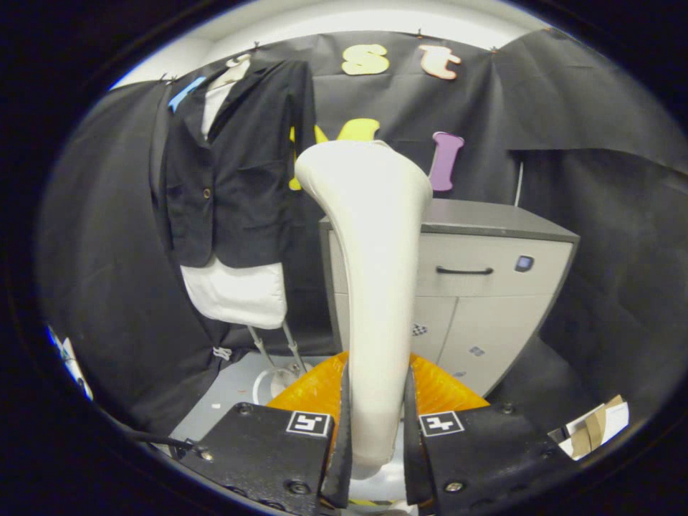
[INFO] the pale floor seen at (x=225, y=395) camera depth (cm): 103.3
[INFO] the surface at (x=551, y=254) → the pale floor seen at (x=225, y=395) length (cm): 170.9
[INFO] camera-to-white dress form seen at (x=235, y=291) distance (cm): 51.1
[INFO] the grey two-tone cabinet seen at (x=489, y=286) z-depth (cm): 40.9
[INFO] direct distance the black buttoned jacket seen at (x=239, y=165)–the surface at (x=402, y=126) (cm): 67.5
[INFO] farther item, the bright orange crinkled mass seen at (x=439, y=390) vs the black buttoned jacket seen at (x=239, y=165): black buttoned jacket
